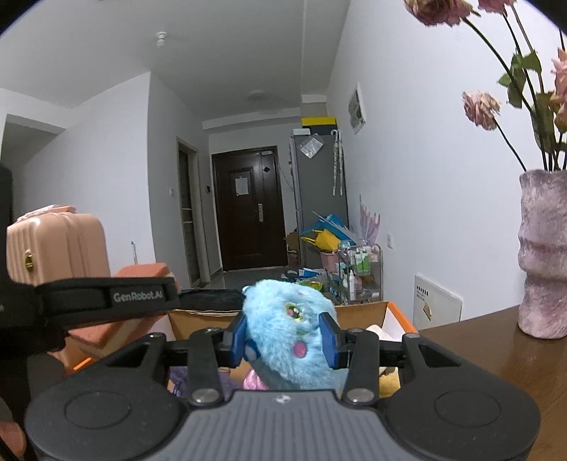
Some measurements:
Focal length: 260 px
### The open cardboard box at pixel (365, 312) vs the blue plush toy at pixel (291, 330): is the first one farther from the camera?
Yes.

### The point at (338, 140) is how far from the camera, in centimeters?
From the viewpoint of this photo, the point at (338, 140) is 265.5 centimeters away.

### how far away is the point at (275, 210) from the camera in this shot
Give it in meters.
Along the camera's viewing axis, the point at (275, 210) is 4.576 meters out.

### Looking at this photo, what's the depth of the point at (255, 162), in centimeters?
The range from the camera to the point at (255, 162) is 443.9 centimeters.

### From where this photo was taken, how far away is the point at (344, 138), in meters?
The depth of the point at (344, 138) is 2.493 meters.

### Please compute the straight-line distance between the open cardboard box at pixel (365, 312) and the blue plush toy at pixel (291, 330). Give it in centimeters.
The real-world distance between the open cardboard box at pixel (365, 312) and the blue plush toy at pixel (291, 330) is approximately 24.0 centimeters.

